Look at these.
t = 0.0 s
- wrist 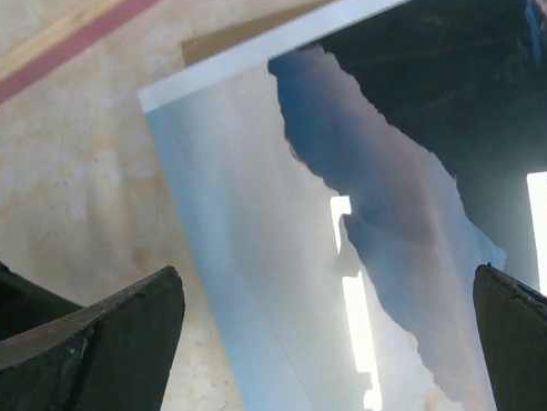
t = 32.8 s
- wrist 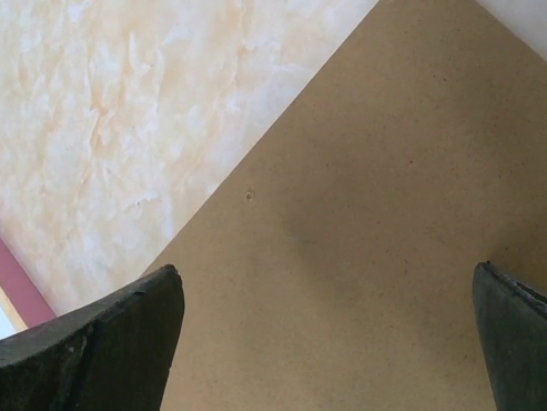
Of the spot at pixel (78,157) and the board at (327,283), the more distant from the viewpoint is the spot at pixel (78,157).
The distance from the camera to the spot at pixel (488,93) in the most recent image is 14.6cm.
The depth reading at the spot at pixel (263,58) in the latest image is 21.4cm.
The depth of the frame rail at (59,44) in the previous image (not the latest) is 32.8cm.
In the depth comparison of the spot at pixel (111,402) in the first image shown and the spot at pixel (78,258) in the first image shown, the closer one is the spot at pixel (111,402) in the first image shown.
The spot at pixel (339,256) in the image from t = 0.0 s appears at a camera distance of 28.7cm.
